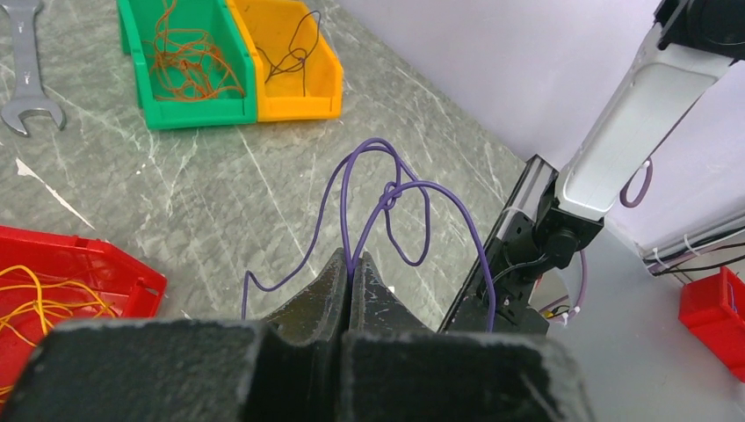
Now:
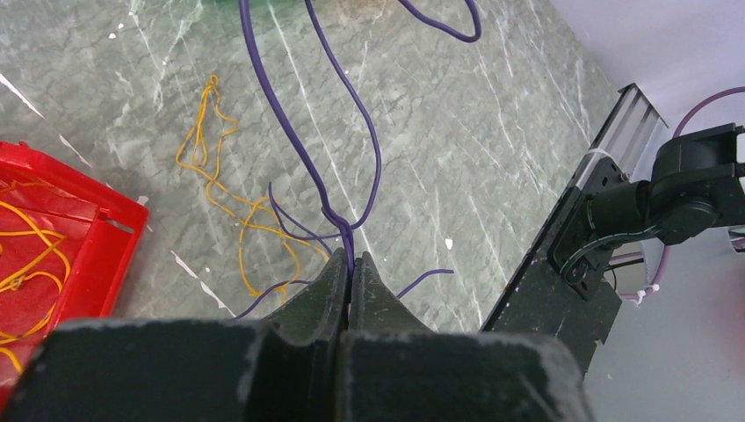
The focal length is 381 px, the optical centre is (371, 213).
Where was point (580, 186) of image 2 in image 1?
[500, 237]
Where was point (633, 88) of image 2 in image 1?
[537, 158]
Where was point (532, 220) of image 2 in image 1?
[461, 266]
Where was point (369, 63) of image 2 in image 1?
[317, 167]
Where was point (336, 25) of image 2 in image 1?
[291, 144]
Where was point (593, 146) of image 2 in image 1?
[507, 205]
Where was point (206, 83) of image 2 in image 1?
[201, 195]
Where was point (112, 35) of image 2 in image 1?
[138, 172]
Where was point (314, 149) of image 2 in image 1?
[280, 231]
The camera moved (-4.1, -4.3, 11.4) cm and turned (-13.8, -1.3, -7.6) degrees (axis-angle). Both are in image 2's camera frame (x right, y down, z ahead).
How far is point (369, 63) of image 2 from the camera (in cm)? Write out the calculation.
Same point in image 1: (317, 167)
Lens distortion: small
Corrected for the turn = (317, 167) rotated by (13.8, 1.3, 7.6) degrees = (336, 63)
Disparity in x = 336 - 369 = -33 px
Pixels from centre = 336 - 371 = -35 px
Depth = (focal length · move right - pixels from centre · move ahead) / disparity = (381 · (-4.1) - (-35) · 11.4) / (-33) = (-1562.1 - (-399)) / (-33) = -1163.1 / (-33) = 35.2 cm
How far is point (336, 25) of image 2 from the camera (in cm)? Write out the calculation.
Same point in image 1: (291, 144)
Lens distortion: small
Corrected for the turn = (291, 144) rotated by (13.8, 1.3, 7.6) degrees = (311, 33)
Disparity in x = 311 - 336 = -25 px
Pixels from centre = 311 - 371 = -60 px
Depth = (focal length · move right - pixels from centre · move ahead) / disparity = (381 · (-4.1) - (-60) · 11.4) / (-25) = (-1562.1 - (-684)) / (-25) = -878.1 / (-25) = 35.1 cm
